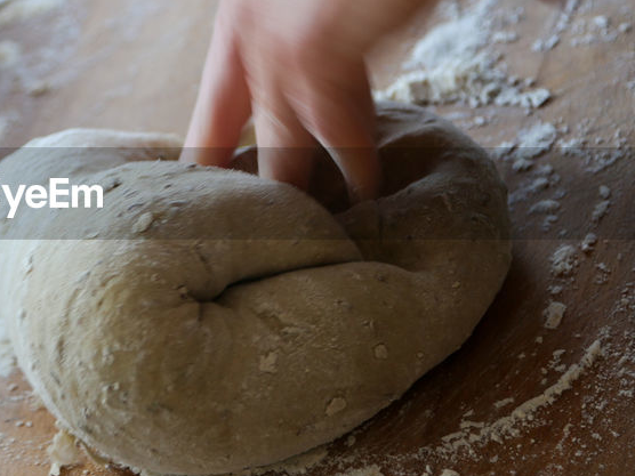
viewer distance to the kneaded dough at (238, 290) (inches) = 27.3
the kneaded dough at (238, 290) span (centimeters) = 22.0
